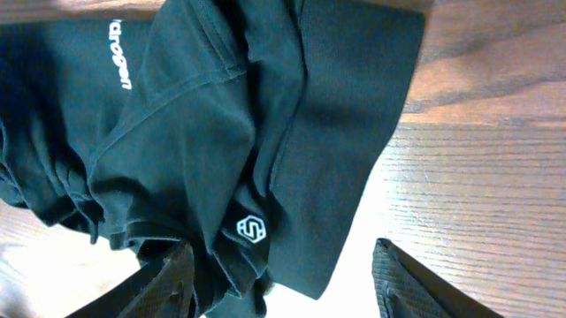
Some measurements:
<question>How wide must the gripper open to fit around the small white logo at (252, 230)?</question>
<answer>1.6cm</answer>
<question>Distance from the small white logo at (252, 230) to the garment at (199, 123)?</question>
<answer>7.7cm</answer>
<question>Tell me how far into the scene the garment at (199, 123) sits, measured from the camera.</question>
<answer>18.7cm</answer>
